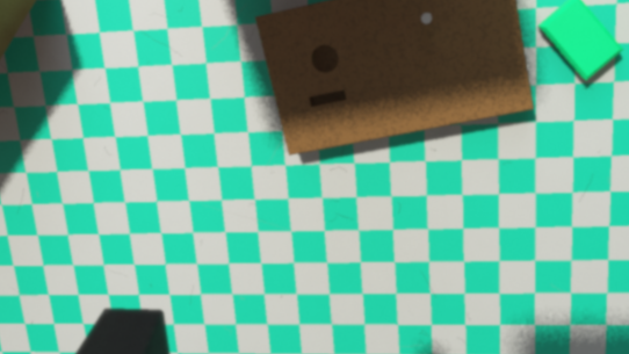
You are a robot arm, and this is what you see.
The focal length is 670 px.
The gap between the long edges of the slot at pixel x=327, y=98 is 0.5 centimeters.
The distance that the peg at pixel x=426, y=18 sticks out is 1.0 centimeters.
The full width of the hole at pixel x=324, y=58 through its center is 1.2 centimeters.
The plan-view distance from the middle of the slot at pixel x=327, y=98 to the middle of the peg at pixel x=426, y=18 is 5.6 centimeters.
